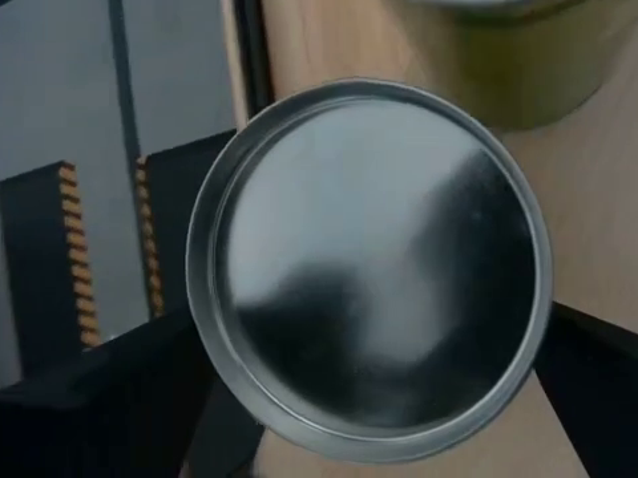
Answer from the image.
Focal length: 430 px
1. If you measured from the camera, would the surface at (48, 60) or the surface at (255, 104) be closer? Answer in a sentence.
Looking at the surface at (48, 60) and the surface at (255, 104), the camera sits closer to the surface at (255, 104).
2. Estimate the camera's range to the surface at (3, 248). Round it. Answer in a sentence.
The camera is separated from the surface at (3, 248) by 6 ft.
3. Say the depth of the surface at (174, 61). Round it. Answer in a sentence.
The surface at (174, 61) appears at a camera distance of 5 ft.
4. In this picture, how far from the camera is the surface at (13, 290)? Round it. Answer in a sentence.
Looking through the camera, the surface at (13, 290) is about 6 ft away.
5. Checking: how far is the surface at (148, 314) from my camera right now? Round it. Answer in a sentence.
In this image, the depth of the surface at (148, 314) is roughly 5 ft.
6. Kindly provide the distance between the surface at (48, 60) and the surface at (242, 311). Round it. Answer in a sentence.
Measured in 3D, the distance from the surface at (48, 60) to the surface at (242, 311) is 7 ft.
